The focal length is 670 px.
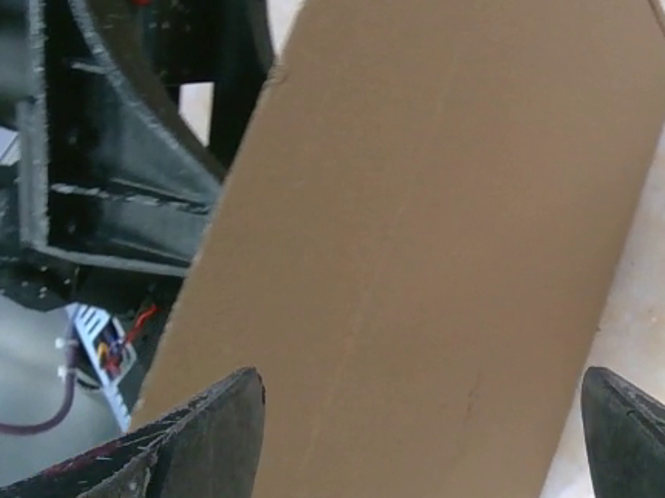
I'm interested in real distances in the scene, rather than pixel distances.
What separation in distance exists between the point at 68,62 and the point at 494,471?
0.23 metres

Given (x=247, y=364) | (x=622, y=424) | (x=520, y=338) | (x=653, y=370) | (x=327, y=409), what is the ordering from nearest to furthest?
1. (x=622, y=424)
2. (x=247, y=364)
3. (x=327, y=409)
4. (x=520, y=338)
5. (x=653, y=370)

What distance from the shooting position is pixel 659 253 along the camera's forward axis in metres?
0.33

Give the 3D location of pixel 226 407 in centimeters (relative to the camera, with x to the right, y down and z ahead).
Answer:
(-1.9, 2.9, 12.3)

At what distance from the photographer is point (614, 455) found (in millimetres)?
114

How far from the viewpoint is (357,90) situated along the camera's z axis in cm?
18.8

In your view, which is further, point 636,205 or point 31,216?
point 636,205

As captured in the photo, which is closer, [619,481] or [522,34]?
[619,481]

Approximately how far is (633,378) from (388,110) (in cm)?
21.3

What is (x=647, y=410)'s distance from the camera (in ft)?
0.34

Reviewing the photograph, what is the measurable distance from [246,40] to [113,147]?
87 millimetres

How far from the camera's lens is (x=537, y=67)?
24.6 centimetres

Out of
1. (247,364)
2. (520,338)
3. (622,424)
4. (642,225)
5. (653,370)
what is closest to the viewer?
(622,424)

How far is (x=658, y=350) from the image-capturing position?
0.32 m

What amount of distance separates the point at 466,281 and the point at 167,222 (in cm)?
10.6

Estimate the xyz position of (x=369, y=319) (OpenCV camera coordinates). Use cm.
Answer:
(1.2, 2.3, 21.1)

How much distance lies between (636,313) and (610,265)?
1.13 inches

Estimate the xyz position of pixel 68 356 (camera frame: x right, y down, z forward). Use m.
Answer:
(-0.222, 0.094, 0.608)

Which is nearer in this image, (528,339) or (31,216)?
(31,216)

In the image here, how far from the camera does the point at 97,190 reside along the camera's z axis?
0.23 m

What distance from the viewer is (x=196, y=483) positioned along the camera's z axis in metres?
0.11

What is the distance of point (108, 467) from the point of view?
0.303ft
